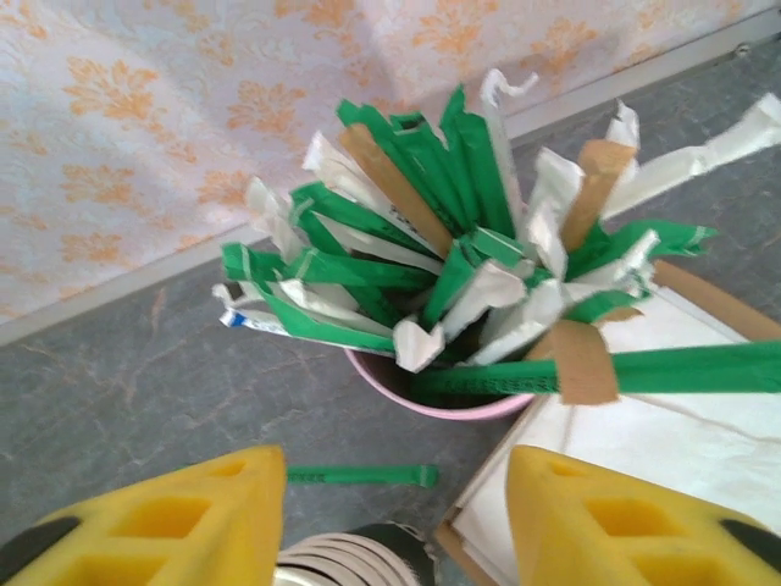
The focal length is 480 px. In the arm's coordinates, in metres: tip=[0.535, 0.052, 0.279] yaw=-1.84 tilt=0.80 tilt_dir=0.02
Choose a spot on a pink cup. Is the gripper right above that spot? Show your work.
Pink cup: pixel (381, 371)
Going straight down, the gripper lands at: (500, 446)
Gap right in the picture ≈ -0.041 m
Gap up in the picture ≈ 0.035 m
Picture right, in the arm's axes = (cos(yaw), sin(yaw)) = (cos(-1.84), sin(-1.84)) = (-0.266, -0.964)
Picture up, in the arm's axes = (-sin(yaw), cos(yaw)) = (0.964, -0.266)
Move = gap right × picture right + gap up × picture up = -0.041 × (-0.266, -0.964) + 0.035 × (0.964, -0.266) = (0.045, 0.030) m
Target = tip + move = (0.535, 0.052) + (0.045, 0.030) = (0.580, 0.082) m
Length of the move = √(0.045² + 0.030²) = 0.054 m
Lined up (within 0.02 m)? 0.054 ≥ 0.02, so no
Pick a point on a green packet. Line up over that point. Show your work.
Green packet: pixel (330, 204)
Going straight down, the gripper lands at: (500, 446)
Gap right in the picture ≈ -0.045 m
Gap up in the picture ≈ 0.095 m
Picture right, in the arm's axes = (cos(yaw), sin(yaw)) = (cos(-1.84), sin(-1.84)) = (-0.266, -0.964)
Picture up, in the arm's axes = (-sin(yaw), cos(yaw)) = (0.964, -0.266)
Move = gap right × picture right + gap up × picture up = -0.045 × (-0.266, -0.964) + 0.095 × (0.964, -0.266) = (0.104, 0.018) m
Target = tip + move = (0.535, 0.052) + (0.104, 0.018) = (0.639, 0.070) m
Length of the move = √(0.104² + 0.018²) = 0.106 m
Already lined up (within 0.02 m)? 0.106 ≥ 0.02, so no
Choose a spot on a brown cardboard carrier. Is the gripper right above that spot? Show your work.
Brown cardboard carrier: pixel (754, 326)
Going straight down, the gripper lands at: (500, 446)
Gap right in the picture ≈ 0.151 m
Gap up in the picture ≈ 0.066 m
Picture right, in the arm's axes = (cos(yaw), sin(yaw)) = (cos(-1.84), sin(-1.84)) = (-0.266, -0.964)
Picture up, in the arm's axes = (-sin(yaw), cos(yaw)) = (0.964, -0.266)
Move = gap right × picture right + gap up × picture up = 0.151 × (-0.266, -0.964) + 0.066 × (0.964, -0.266) = (0.023, -0.163) m
Target = tip + move = (0.535, 0.052) + (0.023, -0.163) = (0.558, -0.111) m
Length of the move = √(0.023² + (-0.163)²) = 0.165 m
Lined up (within 0.02 m)? 0.165 ≥ 0.02, so no
